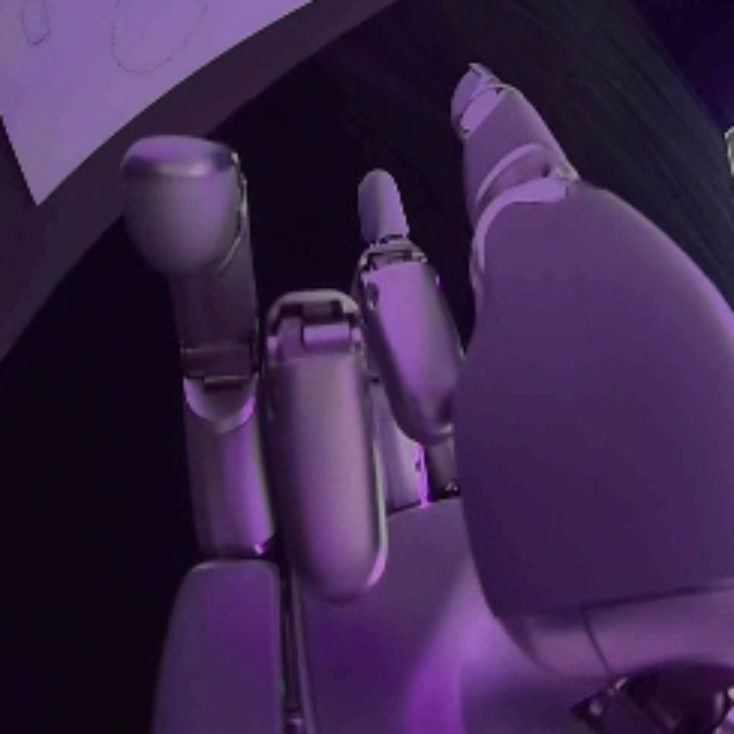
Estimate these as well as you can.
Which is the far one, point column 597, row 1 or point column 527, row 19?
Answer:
Point column 597, row 1.
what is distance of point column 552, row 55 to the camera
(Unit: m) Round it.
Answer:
1.1 m.
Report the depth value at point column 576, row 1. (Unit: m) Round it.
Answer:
1.3 m.
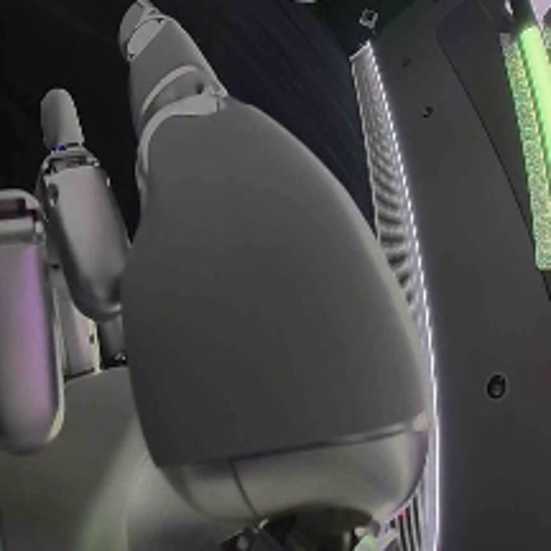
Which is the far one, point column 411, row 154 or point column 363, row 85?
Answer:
Point column 363, row 85.
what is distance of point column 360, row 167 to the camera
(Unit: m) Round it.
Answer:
1.9 m.
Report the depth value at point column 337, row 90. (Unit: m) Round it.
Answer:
2.1 m.
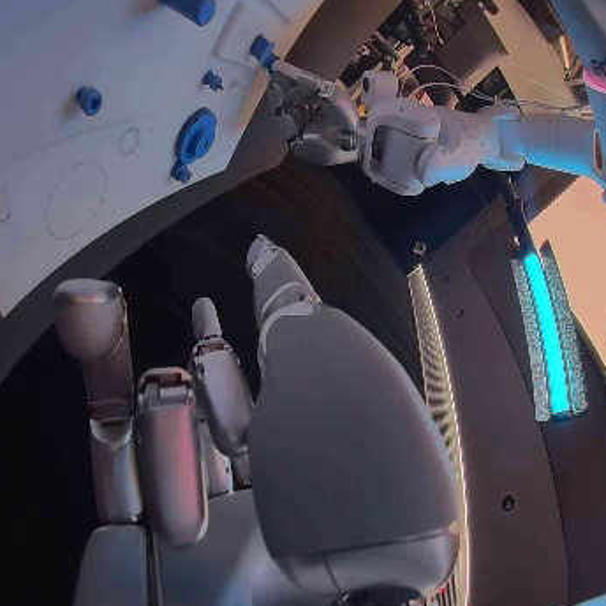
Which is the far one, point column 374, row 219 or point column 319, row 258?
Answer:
Point column 374, row 219.
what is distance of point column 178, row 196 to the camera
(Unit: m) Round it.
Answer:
0.3 m.
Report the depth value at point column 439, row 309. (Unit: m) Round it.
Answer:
2.0 m.
